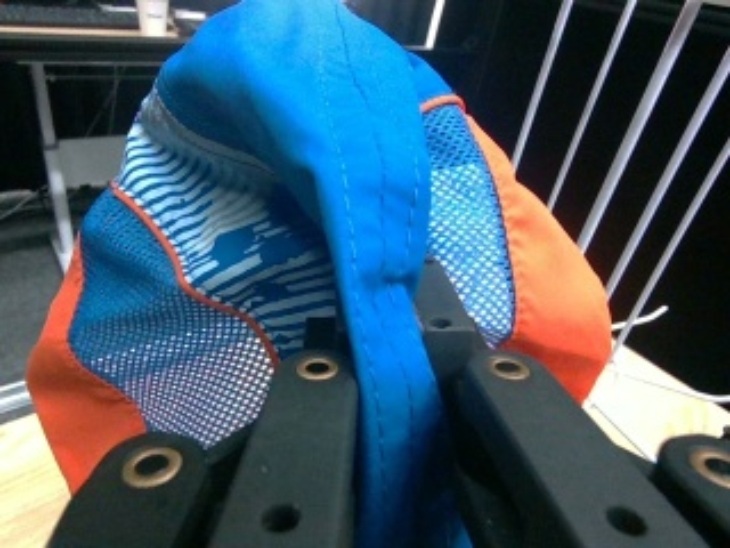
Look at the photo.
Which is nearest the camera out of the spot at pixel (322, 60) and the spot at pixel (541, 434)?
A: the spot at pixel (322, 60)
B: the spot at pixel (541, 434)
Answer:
B: the spot at pixel (541, 434)
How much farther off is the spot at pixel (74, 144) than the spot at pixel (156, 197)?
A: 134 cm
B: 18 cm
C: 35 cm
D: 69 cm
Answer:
A: 134 cm
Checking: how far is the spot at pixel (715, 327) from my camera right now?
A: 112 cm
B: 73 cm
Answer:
A: 112 cm
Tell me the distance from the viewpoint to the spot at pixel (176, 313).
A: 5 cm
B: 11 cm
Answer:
B: 11 cm
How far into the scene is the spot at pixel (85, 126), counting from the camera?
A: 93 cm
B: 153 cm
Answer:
B: 153 cm
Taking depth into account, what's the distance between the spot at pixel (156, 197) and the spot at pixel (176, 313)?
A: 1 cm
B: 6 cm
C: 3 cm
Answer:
C: 3 cm
